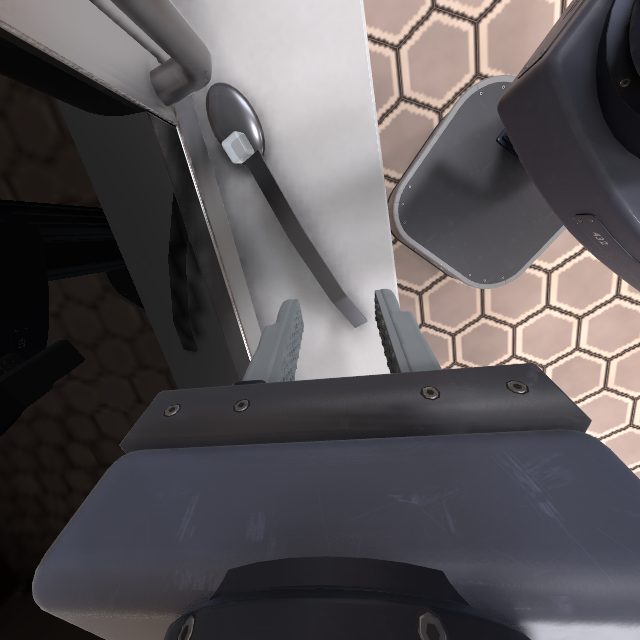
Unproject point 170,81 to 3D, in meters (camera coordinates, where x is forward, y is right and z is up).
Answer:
(0.192, -0.108, 0.173)

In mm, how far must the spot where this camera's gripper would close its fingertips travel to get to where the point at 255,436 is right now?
109

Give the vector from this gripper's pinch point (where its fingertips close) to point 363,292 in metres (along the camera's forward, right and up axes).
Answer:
(0.161, 0.042, 0.027)

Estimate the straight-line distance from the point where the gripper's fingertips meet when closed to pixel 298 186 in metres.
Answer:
0.196

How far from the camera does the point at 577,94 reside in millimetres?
192

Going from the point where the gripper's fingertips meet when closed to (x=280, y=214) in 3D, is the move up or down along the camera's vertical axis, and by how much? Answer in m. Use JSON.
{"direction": "up", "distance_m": 0.103}

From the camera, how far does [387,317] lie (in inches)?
5.01

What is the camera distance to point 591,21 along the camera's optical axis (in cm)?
17.9

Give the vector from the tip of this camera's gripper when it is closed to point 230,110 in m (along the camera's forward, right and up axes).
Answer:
(0.100, -0.100, 0.201)

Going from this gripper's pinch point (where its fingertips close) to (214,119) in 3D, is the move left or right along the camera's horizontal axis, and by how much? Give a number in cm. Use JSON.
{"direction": "left", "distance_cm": 11.8}

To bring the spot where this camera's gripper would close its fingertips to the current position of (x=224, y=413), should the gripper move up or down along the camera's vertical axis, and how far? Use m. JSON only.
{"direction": "down", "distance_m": 0.032}

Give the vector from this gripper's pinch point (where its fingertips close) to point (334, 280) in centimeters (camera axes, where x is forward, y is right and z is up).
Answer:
(12.8, 0.5, 3.6)

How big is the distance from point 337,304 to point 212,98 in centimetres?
24.4

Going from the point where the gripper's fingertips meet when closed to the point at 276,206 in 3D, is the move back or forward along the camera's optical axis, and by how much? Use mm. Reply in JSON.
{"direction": "forward", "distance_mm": 112}

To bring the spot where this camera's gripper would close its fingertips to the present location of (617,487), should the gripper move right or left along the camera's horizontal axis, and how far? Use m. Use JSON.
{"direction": "right", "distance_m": 0.039}

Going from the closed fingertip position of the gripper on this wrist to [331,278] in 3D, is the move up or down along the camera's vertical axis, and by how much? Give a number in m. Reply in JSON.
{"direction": "up", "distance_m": 0.039}

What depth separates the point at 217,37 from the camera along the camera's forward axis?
260mm

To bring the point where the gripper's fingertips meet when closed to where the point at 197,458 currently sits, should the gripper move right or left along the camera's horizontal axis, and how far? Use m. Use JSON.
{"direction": "left", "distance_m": 0.039}
